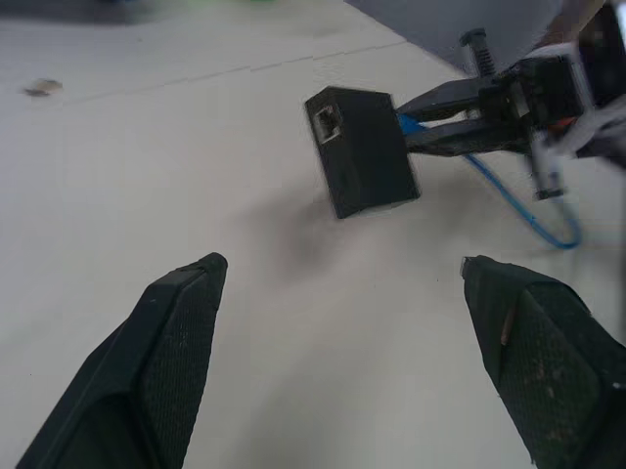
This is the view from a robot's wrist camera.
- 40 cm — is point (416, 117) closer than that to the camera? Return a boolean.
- true
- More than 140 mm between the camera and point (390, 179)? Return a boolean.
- true
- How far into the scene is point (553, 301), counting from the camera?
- 6.9 cm
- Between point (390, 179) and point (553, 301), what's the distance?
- 11.4 cm
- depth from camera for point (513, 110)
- 20.8 cm
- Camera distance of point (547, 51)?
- 21.5 cm
